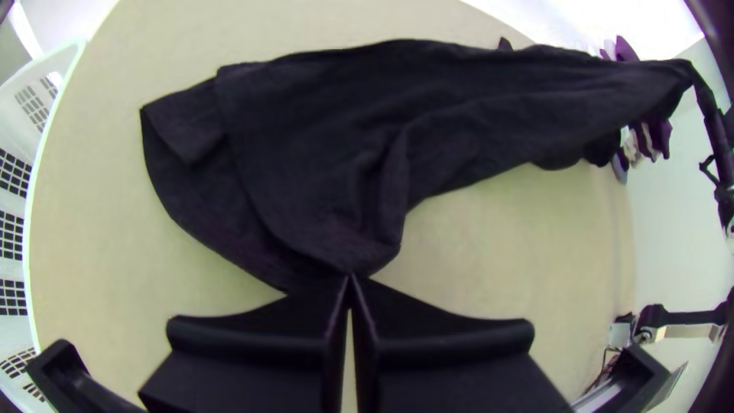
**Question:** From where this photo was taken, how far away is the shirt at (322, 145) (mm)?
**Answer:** 199 millimeters

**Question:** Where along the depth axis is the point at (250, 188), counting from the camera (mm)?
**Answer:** 178 millimeters

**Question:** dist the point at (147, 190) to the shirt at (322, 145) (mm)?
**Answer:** 148 millimeters

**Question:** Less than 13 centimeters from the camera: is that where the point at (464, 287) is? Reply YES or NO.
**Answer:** NO

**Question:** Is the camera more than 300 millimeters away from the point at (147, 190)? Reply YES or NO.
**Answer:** NO

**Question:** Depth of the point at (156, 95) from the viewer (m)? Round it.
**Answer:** 0.18 meters

